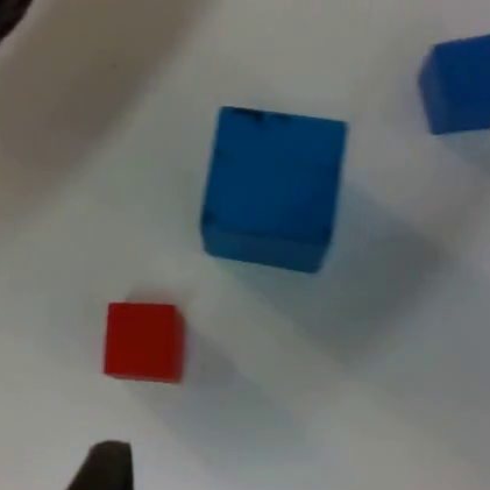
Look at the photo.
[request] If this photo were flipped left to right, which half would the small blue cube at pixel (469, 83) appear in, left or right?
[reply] left
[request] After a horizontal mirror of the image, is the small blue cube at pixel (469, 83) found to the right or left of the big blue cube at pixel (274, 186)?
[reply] left
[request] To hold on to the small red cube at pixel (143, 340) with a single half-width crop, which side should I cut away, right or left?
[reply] right
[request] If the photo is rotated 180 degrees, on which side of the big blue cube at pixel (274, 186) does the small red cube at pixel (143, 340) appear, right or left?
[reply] right
